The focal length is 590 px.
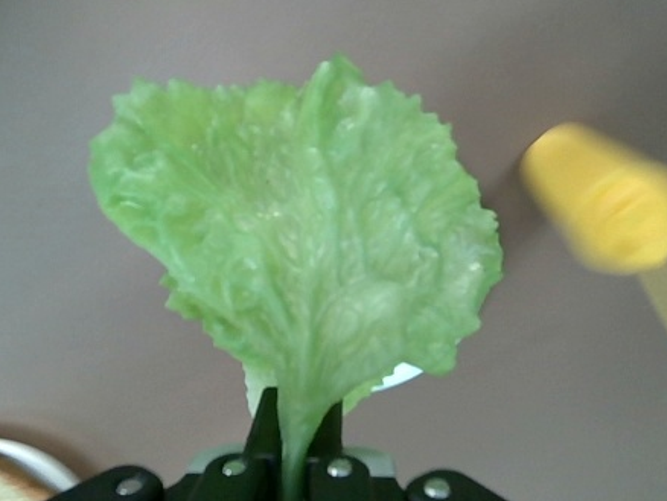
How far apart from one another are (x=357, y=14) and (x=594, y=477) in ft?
1.356

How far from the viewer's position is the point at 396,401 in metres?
0.488

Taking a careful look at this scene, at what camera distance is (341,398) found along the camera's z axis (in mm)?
155

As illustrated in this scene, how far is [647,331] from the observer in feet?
1.438

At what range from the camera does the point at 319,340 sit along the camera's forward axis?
15.1 cm

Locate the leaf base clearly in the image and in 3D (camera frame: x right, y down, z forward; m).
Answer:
(294,428), at (-0.009, 0.042, 0.142)

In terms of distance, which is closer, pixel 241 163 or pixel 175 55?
pixel 241 163

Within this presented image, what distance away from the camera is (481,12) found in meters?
0.370

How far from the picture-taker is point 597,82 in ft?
1.235

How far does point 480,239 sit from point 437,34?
266 millimetres

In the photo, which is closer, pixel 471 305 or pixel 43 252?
pixel 471 305

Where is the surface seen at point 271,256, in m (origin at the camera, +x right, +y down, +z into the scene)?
(-0.015, 0.001, 0.146)

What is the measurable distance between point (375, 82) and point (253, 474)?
1.052 ft

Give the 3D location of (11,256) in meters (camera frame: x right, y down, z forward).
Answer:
(-0.263, 0.005, 0.484)

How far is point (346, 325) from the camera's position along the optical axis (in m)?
0.151

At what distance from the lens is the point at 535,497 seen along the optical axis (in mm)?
508

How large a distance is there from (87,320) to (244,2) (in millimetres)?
290

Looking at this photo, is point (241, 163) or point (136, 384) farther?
point (136, 384)
